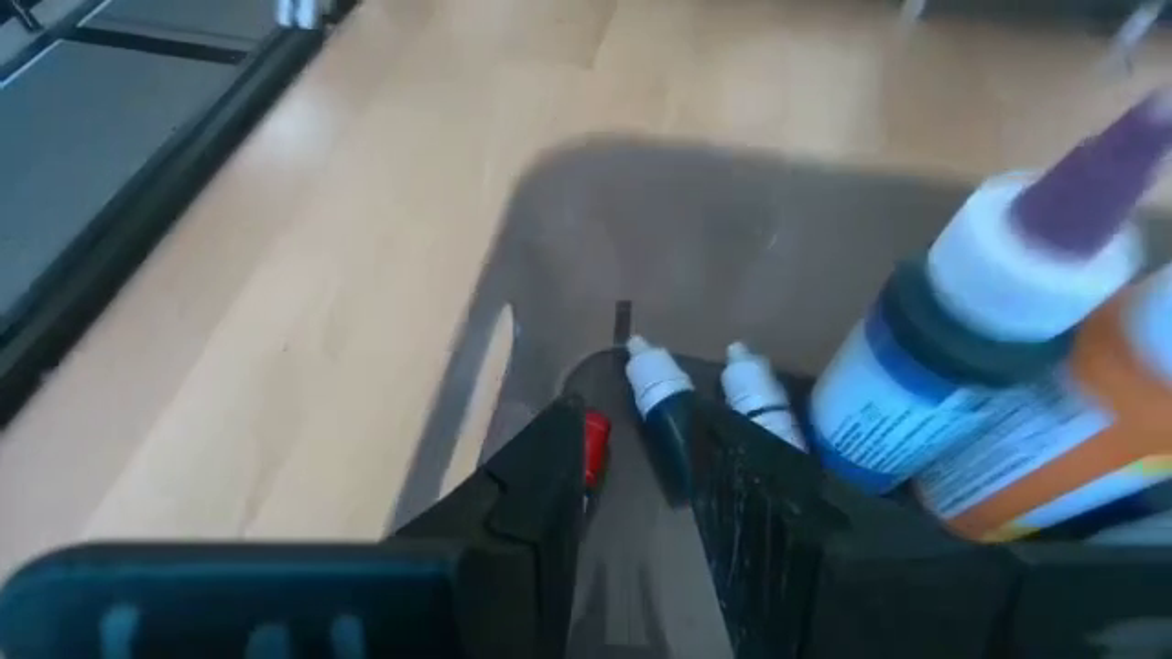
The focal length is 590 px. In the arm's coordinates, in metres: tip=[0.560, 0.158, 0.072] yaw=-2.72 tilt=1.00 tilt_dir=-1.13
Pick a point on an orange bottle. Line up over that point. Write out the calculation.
Orange bottle: pixel (1068, 451)
Going straight down, the gripper lands at: (628, 535)
Gap right in the picture: about 0.088 m
Gap up in the picture: about 0.001 m
Picture right, in the arm's axes = (cos(yaw), sin(yaw)) = (cos(-2.72), sin(-2.72)) = (-0.912, -0.409)
Picture up, in the arm's axes = (-sin(yaw), cos(yaw)) = (0.409, -0.912)
Move = gap right * picture right + gap up * picture up = 0.088 * (-0.912, -0.409) + 0.001 * (0.409, -0.912) = (-0.080, -0.037) m
New position = tip + move = (0.560, 0.158) + (-0.080, -0.037) = (0.480, 0.121) m
Length of the move = sqrt((-0.080)^2 + (-0.037)^2) = 0.088 m
Lined up before moving (within 0.02 m)? 0.088 >= 0.02, so no
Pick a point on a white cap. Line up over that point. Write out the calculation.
White cap: pixel (656, 378)
Going straight down, the gripper lands at: (628, 535)
Gap right in the picture: about 0.009 m
Gap up in the picture: about 0.040 m
Picture right, in the arm's axes = (cos(yaw), sin(yaw)) = (cos(-2.72), sin(-2.72)) = (-0.912, -0.409)
Picture up, in the arm's axes = (-sin(yaw), cos(yaw)) = (0.409, -0.912)
Move = gap right * picture right + gap up * picture up = 0.009 * (-0.912, -0.409) + 0.040 * (0.409, -0.912) = (0.008, -0.040) m
New position = tip + move = (0.560, 0.158) + (0.008, -0.040) = (0.568, 0.118) m
Length of the move = sqrt(0.008^2 + (-0.040)^2) = 0.041 m
Lined up before moving (within 0.02 m)? 0.041 >= 0.02, so no
